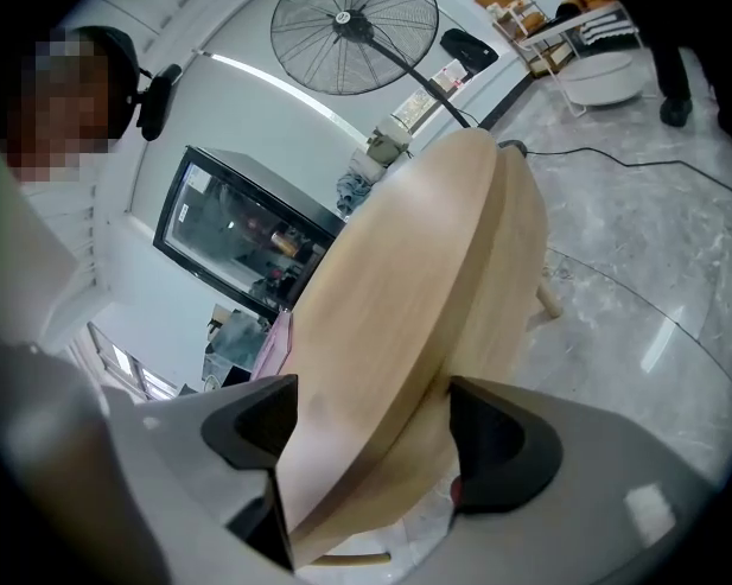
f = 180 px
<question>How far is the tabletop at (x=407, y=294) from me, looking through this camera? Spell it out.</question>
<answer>nine centimetres</answer>
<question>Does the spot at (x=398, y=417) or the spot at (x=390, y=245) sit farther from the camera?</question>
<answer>the spot at (x=390, y=245)</answer>
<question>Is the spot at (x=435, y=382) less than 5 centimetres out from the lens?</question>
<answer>no</answer>
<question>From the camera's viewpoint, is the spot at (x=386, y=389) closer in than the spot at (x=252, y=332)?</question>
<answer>yes</answer>
